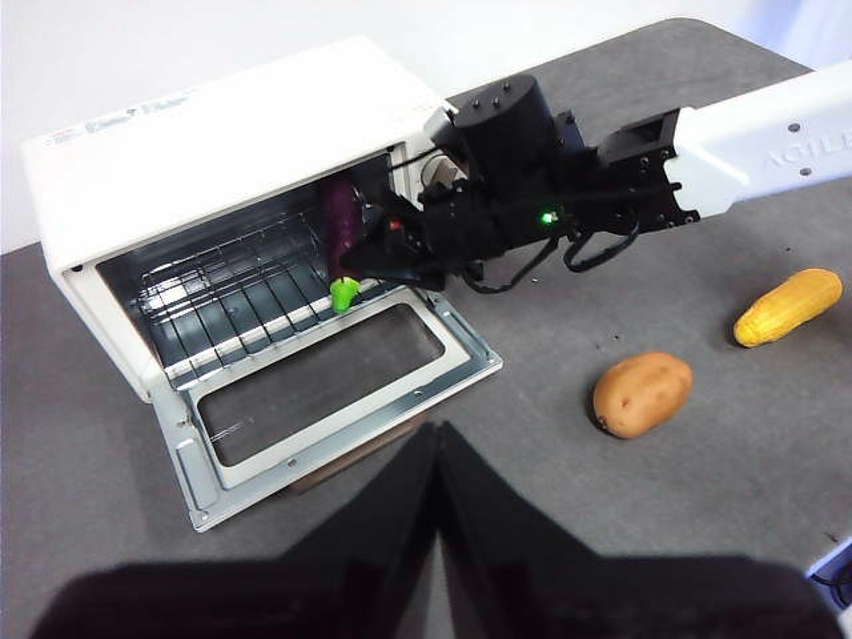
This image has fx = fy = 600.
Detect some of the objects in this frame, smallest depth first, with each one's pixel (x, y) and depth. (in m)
brown potato: [642, 392], 0.514 m
yellow corn cob: [807, 293], 0.596 m
white toaster oven: [340, 385], 0.604 m

